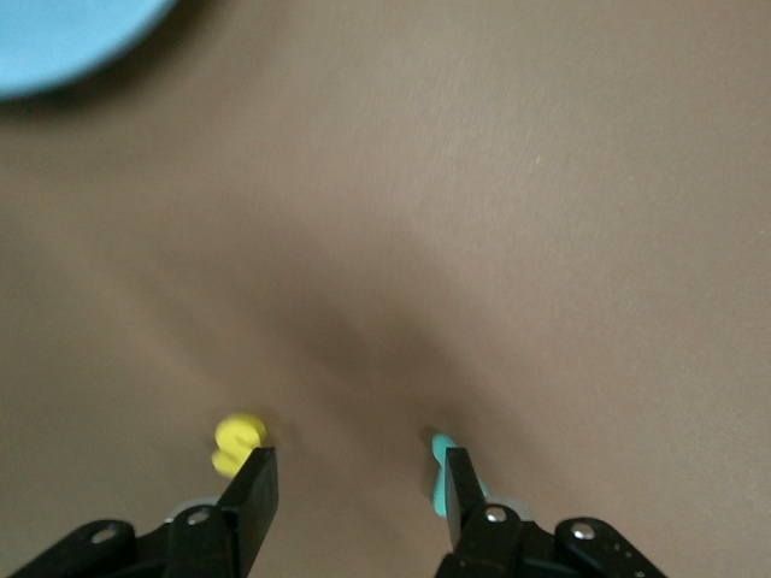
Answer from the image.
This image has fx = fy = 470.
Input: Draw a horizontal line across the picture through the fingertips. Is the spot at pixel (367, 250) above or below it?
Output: Above
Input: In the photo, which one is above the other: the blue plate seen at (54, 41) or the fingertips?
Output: The blue plate seen at (54, 41)
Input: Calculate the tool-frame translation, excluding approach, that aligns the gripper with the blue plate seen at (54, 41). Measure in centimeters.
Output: 11.7 cm to the left / 15.7 cm up
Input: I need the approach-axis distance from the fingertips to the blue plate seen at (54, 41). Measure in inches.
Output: Approximately 1.0 in
